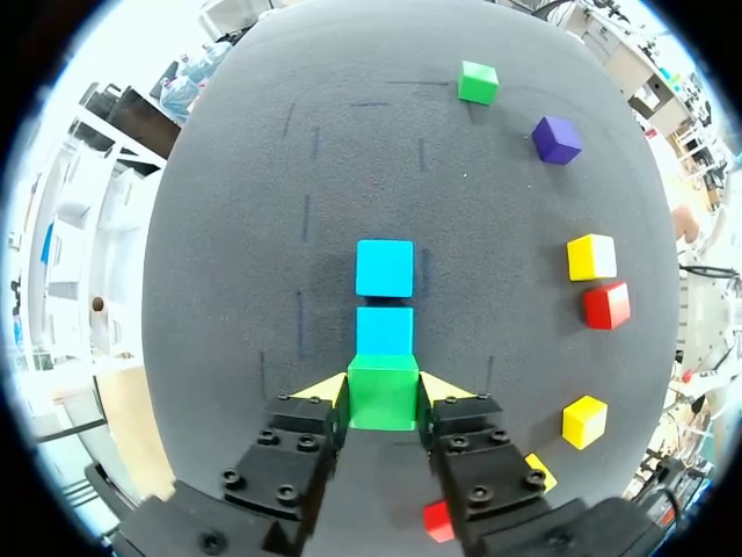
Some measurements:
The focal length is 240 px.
Prompt: Seen by the camera, which item is not farther right, the blue cube at column 385, row 263 or the purple cube at column 558, row 142?
Response: the blue cube

Prompt: If y counts upward from the bottom of the image, does min(y of the yellow cube at column 591, row 254, y of the purple cube at column 558, row 142) equal the y of the yellow cube at column 591, row 254?
Response: yes

Prompt: Which side of centre would the yellow cube at column 591, row 254 appear on in a copy of this photo wrongly mirrored left-to-right twice, right or left?
Response: right

Prompt: Viewing this photo the right way up, on which side of the blue cube at column 385, row 263 does the yellow cube at column 591, row 254 appear: left or right?
Response: right

